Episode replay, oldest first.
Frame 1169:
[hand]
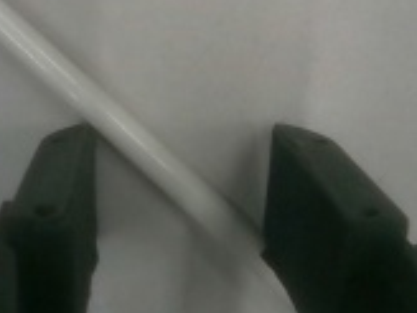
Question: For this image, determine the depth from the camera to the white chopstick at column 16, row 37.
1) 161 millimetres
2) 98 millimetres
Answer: 2

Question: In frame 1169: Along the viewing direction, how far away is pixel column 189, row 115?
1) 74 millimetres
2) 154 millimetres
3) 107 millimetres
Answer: 3

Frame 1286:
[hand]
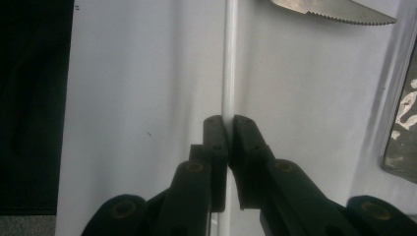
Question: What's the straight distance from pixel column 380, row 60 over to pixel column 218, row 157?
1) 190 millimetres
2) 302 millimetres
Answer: 1

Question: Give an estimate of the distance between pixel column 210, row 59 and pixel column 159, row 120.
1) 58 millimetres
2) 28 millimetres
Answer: 1

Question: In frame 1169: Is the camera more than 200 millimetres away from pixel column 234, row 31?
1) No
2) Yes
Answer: 1

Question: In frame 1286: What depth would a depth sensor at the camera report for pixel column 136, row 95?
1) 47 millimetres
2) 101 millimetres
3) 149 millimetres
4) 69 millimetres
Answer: 3

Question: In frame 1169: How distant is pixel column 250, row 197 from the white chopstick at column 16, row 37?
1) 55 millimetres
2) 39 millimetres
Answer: 1

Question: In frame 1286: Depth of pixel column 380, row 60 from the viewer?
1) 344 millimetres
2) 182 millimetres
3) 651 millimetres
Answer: 2

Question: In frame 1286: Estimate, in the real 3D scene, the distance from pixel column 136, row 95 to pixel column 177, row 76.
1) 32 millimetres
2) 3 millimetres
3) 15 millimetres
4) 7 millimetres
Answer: 1

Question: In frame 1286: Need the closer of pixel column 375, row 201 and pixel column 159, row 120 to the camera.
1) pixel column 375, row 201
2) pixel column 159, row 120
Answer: 1

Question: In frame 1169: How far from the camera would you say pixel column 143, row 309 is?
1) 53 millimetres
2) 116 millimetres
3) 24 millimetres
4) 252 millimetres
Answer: 2

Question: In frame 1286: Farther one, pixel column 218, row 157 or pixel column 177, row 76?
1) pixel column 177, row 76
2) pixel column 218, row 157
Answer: 1

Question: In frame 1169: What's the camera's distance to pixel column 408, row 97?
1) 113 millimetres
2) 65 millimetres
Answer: 1

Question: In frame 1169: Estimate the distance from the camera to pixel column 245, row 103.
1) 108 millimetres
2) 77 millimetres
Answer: 1

